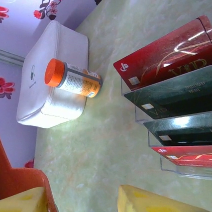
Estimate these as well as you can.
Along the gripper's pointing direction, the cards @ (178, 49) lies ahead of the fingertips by 9.1cm.
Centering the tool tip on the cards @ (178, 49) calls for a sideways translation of 7.5cm right.
